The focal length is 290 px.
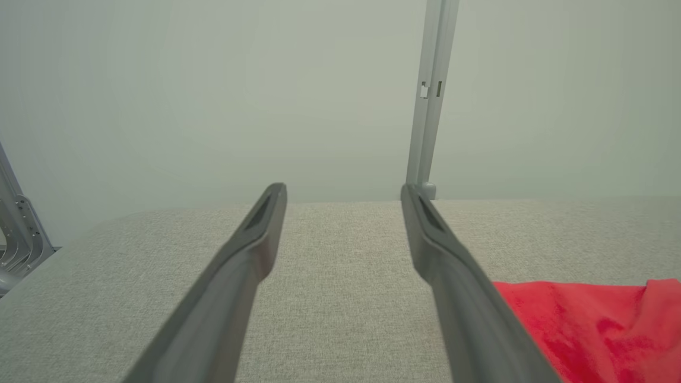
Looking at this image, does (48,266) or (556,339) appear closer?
(556,339)

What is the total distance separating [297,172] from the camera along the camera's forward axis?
722 millimetres

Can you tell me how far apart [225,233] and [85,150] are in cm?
56.2

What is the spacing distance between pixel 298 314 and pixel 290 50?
53.1 centimetres

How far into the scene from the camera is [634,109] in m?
0.716

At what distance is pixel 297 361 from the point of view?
21.8 cm

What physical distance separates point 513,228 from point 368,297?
0.751ft

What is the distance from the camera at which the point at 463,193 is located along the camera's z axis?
80.2cm

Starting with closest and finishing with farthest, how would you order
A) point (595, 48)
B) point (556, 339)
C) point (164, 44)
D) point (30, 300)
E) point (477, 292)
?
1. point (477, 292)
2. point (556, 339)
3. point (30, 300)
4. point (164, 44)
5. point (595, 48)

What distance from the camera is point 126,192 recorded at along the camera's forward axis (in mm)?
708

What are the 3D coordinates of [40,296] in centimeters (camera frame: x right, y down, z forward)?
(-29.8, 10.5, 27.5)

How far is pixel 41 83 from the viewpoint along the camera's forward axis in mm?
574

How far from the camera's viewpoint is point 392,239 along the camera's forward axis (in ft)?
1.137

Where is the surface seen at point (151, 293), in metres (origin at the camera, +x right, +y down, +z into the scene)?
(-0.179, 0.097, 0.274)

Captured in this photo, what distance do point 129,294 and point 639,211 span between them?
67.8 centimetres

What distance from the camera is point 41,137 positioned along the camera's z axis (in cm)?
62.6

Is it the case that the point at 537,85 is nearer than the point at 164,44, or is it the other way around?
the point at 164,44

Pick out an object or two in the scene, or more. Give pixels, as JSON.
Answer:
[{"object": "red garment", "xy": [608, 323]}]
